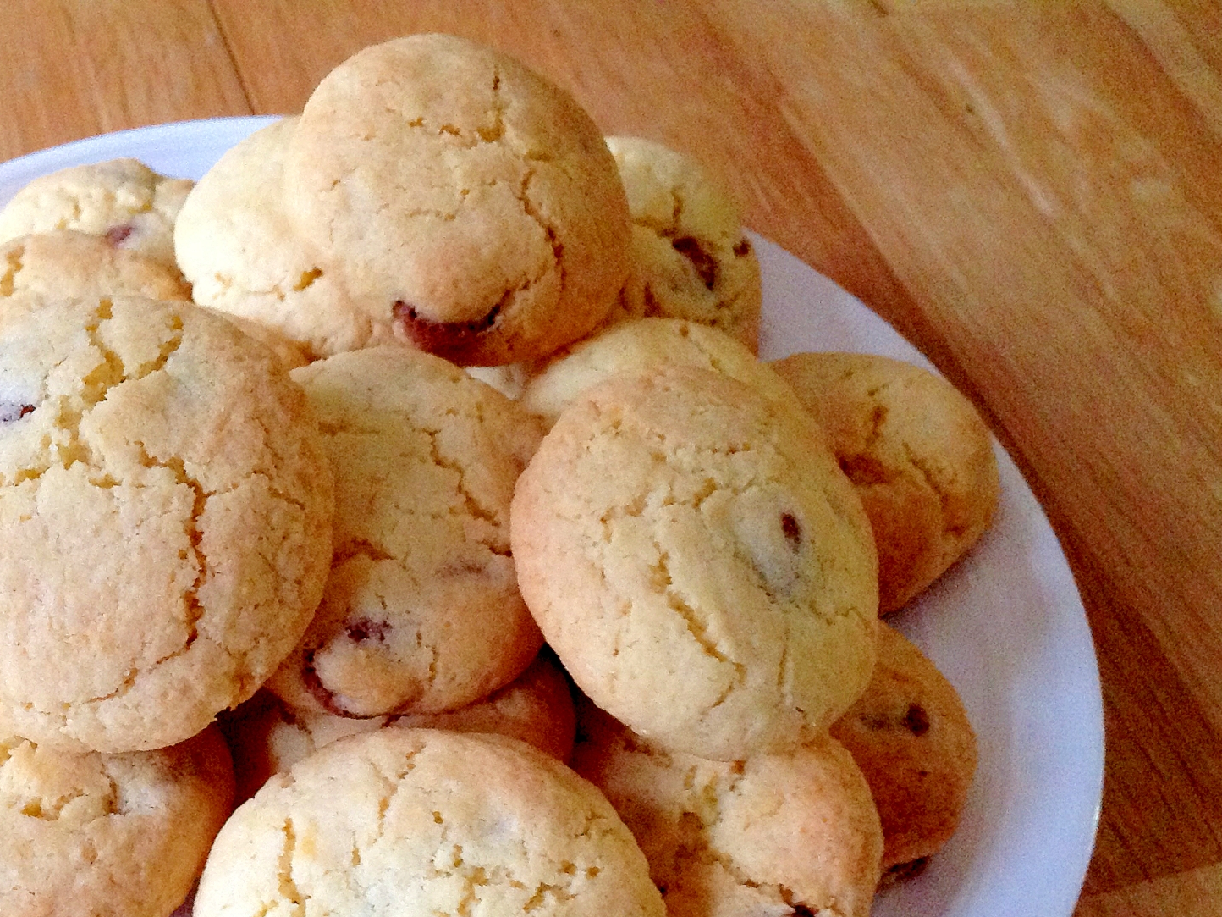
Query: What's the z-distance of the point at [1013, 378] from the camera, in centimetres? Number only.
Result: 35.5
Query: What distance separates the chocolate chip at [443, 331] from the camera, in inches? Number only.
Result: 10.3
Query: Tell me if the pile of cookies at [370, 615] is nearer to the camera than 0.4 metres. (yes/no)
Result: Yes.
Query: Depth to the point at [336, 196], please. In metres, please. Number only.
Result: 0.258
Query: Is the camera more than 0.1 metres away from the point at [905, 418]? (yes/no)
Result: Yes.
